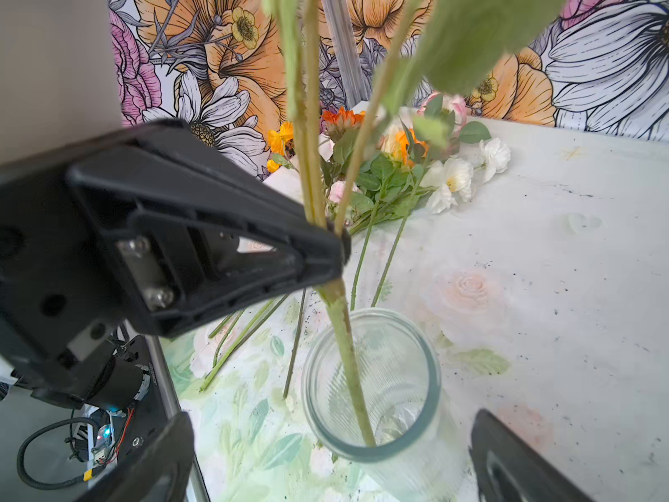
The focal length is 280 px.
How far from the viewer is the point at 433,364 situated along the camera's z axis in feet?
0.418

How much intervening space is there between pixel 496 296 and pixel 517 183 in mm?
196

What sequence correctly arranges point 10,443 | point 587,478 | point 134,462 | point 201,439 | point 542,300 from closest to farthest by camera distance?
point 134,462
point 587,478
point 542,300
point 201,439
point 10,443

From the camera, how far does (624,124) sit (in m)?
0.439

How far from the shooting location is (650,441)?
0.222 meters

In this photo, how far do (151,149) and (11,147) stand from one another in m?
0.033

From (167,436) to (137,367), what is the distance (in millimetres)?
428

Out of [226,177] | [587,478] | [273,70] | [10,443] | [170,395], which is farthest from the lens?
[273,70]

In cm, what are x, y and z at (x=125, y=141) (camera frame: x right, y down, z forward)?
(-6.8, -3.3, 9.3)

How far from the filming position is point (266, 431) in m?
0.325

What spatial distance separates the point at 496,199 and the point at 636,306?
20.0 cm

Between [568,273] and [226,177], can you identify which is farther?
[568,273]

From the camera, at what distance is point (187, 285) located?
0.107 m

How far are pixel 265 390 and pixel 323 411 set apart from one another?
258mm

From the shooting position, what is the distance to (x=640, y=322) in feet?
0.903

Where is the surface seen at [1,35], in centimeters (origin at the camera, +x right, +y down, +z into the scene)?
(-8.4, -5.1, 7.3)

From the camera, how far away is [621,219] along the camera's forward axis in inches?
13.61

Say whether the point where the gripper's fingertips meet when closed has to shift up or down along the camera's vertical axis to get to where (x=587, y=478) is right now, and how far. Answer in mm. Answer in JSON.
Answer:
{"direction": "down", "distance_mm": 117}

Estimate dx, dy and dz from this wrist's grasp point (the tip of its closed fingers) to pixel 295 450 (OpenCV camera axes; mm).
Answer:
(-41, 153, 211)

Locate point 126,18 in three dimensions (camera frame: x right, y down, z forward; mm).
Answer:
(-355, -369, 496)

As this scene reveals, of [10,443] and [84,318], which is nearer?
[84,318]

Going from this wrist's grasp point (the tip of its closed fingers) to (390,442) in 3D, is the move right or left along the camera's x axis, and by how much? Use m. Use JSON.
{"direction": "right", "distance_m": 0.025}

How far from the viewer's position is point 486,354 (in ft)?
0.986

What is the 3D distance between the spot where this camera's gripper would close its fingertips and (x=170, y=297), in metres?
0.073

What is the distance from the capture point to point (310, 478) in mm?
281

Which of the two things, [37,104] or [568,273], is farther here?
[568,273]

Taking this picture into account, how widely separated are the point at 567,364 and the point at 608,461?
75 mm
